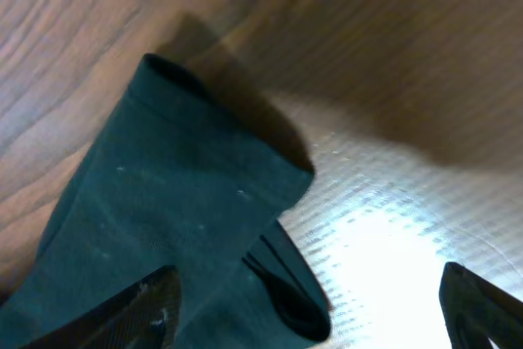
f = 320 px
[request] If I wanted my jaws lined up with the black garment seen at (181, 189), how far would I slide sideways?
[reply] Left: 0.059 m.
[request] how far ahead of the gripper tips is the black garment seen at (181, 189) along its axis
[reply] Around 0.059 m.
